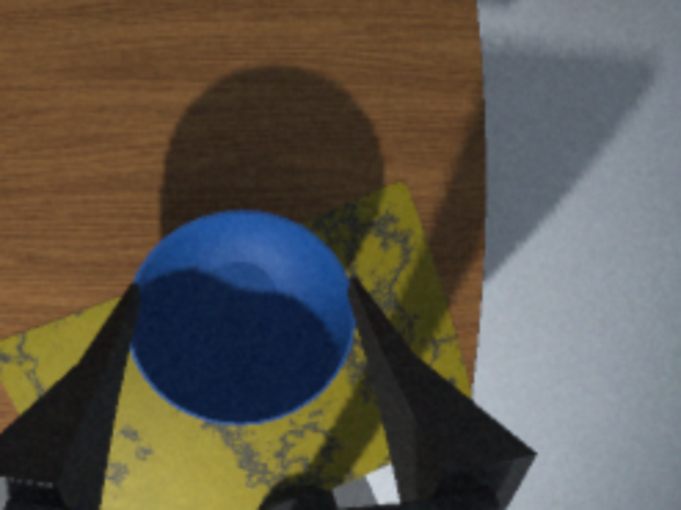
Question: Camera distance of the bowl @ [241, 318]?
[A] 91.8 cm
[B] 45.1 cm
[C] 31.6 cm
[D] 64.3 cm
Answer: B

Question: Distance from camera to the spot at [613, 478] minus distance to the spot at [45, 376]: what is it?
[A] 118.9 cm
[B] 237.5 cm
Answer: A

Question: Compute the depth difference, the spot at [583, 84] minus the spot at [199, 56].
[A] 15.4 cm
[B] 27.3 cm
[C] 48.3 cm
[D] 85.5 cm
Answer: D

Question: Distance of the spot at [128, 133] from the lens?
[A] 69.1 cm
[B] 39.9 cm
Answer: B

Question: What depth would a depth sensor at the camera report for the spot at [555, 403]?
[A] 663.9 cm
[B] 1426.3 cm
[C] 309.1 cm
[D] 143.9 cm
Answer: D

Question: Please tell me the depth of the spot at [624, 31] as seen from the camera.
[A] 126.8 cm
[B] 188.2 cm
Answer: A

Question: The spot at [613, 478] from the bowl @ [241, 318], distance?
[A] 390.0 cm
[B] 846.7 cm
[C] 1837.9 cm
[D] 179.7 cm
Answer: D

